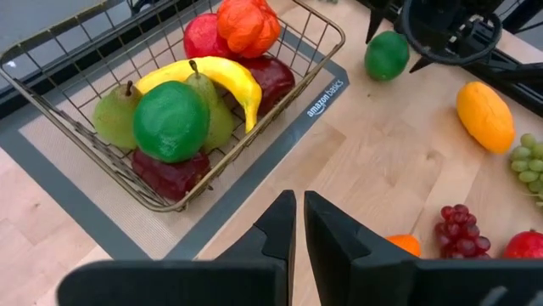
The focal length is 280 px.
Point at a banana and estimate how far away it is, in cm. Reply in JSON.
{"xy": [223, 70], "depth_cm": 31.2}
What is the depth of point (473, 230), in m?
0.315
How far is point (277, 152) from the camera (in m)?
0.377
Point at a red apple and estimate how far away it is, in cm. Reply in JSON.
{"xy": [204, 43], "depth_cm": 35.2}
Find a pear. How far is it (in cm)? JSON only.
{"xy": [117, 104], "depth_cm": 28.9}
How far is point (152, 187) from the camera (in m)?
0.294
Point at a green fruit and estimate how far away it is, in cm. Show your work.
Location: (172, 111)
Endpoints: (154, 157), (190, 85)
Size in pixels = sqrt((190 - 154)^2 + (157 - 85)^2) = 80 px
Real size ≈ 7.5 cm
Distance = focal length * real size / size in pixels = 280 * 7.5 / 80 = 26.2 cm
